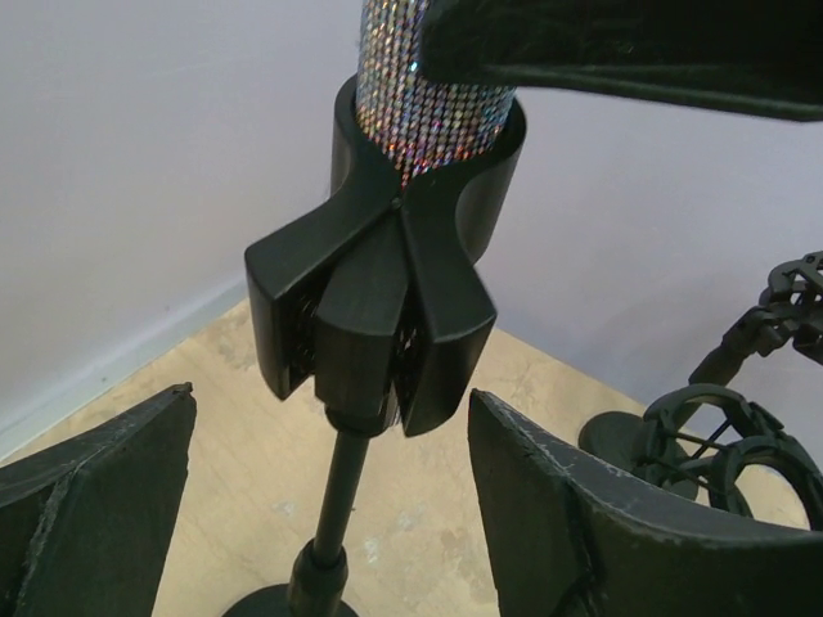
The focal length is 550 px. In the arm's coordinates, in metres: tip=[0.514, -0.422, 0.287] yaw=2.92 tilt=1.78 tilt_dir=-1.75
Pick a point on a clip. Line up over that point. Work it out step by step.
Clip: pixel (373, 296)
Going straight down, the gripper lands at: (331, 403)
Error right in the image ≈ 0.002 m
Error up in the image ≈ -0.017 m (measured in the arm's xy plane; from this camera angle, the point appears above the landing spot)
Image right, in the arm's axes = (cos(yaw), sin(yaw)) = (cos(2.92), sin(2.92)) = (-0.976, 0.220)
Image up, in the arm's axes = (-sin(yaw), cos(yaw)) = (-0.220, -0.976)
Move = error right × image right + error up × image up = 0.002 × (-0.976, 0.220) + (-0.017) × (-0.220, -0.976) = (0.002, 0.017) m
New position = tip + move = (0.514, -0.422) + (0.002, 0.017) = (0.516, -0.405) m
Distance to move = √(0.002² + 0.017²) = 0.017 m
Already lined up (within 0.02 m)? 0.017 < 0.02, so yes
